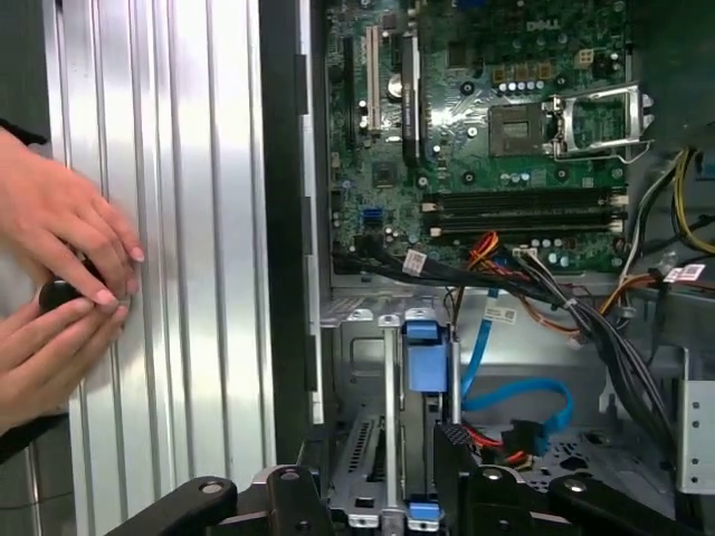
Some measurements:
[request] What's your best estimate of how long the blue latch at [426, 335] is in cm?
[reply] About 4.1 centimeters, I think.
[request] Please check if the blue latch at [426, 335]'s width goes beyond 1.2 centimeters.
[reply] Yes.
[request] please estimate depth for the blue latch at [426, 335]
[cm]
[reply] It's roughly 24.4 centimeters from the lens.
